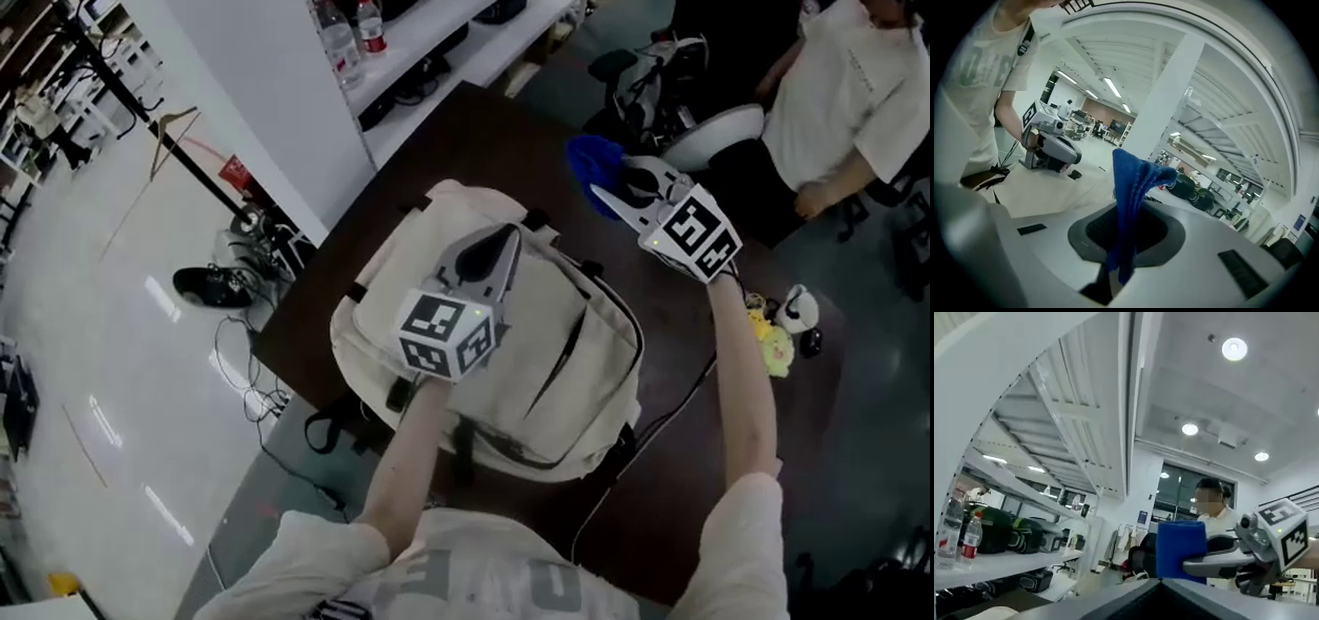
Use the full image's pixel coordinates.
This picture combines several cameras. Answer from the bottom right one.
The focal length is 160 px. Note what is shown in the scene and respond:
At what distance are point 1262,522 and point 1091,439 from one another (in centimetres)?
316.7

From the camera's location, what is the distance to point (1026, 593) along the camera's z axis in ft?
1.301

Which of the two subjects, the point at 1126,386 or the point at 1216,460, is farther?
the point at 1216,460

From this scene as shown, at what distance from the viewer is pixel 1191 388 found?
187.95 inches

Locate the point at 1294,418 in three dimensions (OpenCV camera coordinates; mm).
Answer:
(5317, -1957, 3532)

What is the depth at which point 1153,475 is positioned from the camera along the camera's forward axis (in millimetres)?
6008

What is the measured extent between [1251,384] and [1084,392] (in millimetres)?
4640

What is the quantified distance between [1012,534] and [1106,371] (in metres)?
1.554

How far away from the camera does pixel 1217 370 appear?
12.903 ft

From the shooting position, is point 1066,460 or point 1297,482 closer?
point 1066,460

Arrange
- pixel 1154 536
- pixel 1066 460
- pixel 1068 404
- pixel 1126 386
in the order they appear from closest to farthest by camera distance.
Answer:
pixel 1154 536 < pixel 1066 460 < pixel 1126 386 < pixel 1068 404

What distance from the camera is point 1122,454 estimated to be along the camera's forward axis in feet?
9.647

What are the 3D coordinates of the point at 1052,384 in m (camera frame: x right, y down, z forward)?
(-1.002, -1.101, 2.068)

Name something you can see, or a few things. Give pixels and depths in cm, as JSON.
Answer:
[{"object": "cloth", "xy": [1180, 549], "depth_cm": 18.2}]

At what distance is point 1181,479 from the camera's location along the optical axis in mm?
6180

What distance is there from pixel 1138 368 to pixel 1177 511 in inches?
199.93

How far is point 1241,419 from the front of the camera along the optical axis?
4.723 metres

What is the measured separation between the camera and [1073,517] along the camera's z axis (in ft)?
4.992
